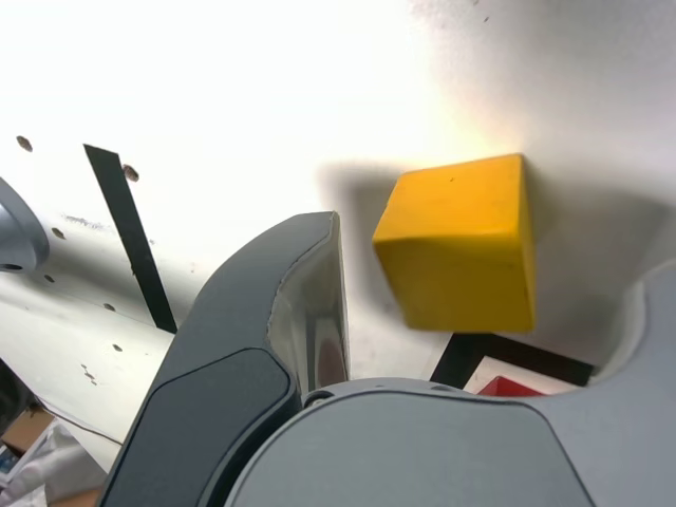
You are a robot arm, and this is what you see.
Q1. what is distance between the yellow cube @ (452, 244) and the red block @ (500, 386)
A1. 12.9 centimeters

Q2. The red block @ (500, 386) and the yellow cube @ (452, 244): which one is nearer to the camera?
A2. the yellow cube

